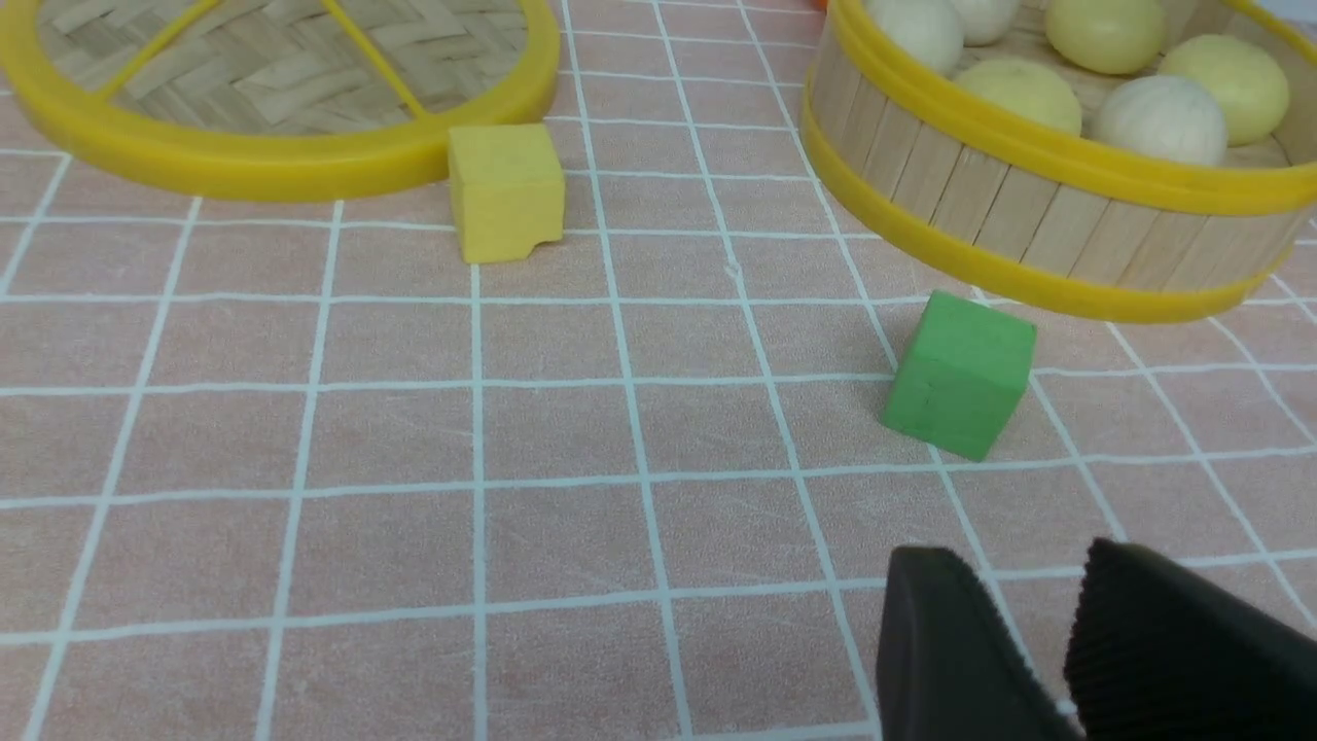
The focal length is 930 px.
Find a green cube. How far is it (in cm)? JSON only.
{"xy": [963, 376], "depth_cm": 29.9}
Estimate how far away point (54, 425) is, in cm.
26.6
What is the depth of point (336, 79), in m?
0.385
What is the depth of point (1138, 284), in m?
0.371
